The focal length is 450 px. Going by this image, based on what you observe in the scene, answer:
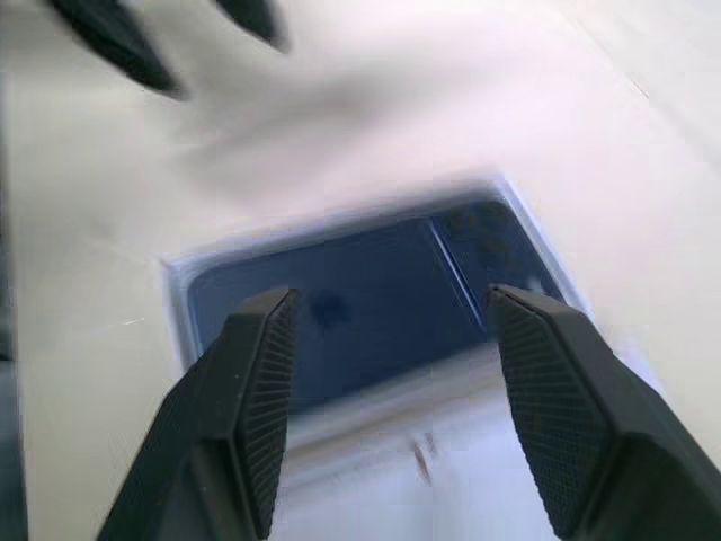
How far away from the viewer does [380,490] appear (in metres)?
0.16

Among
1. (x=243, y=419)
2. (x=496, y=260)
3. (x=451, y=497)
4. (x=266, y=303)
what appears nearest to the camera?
(x=243, y=419)

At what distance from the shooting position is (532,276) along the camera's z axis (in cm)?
21.3

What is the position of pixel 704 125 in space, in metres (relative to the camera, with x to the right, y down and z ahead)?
(0.220, -0.091, 0.275)

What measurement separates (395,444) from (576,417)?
11.8 centimetres

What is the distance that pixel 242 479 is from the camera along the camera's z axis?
0.06 m

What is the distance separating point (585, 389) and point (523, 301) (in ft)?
0.08

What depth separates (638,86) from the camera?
0.29m

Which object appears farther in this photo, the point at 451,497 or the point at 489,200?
the point at 489,200

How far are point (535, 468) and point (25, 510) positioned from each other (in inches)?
7.44

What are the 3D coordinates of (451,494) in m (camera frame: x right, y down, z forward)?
(0.035, 0.082, 0.162)

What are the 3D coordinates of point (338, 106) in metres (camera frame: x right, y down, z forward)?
(-0.010, -0.099, 0.269)

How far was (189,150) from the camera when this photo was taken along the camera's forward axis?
0.812 ft

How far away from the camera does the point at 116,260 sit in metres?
0.22

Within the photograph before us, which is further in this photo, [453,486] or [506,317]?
[453,486]

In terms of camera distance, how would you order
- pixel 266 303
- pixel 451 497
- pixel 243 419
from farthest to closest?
pixel 451 497 → pixel 266 303 → pixel 243 419

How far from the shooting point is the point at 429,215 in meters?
0.23

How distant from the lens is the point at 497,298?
0.324 feet

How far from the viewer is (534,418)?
0.08 m

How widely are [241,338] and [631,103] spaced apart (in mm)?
314

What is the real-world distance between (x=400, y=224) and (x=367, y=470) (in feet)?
0.38

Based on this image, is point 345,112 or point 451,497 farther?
point 345,112

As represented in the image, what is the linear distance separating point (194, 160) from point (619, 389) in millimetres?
235
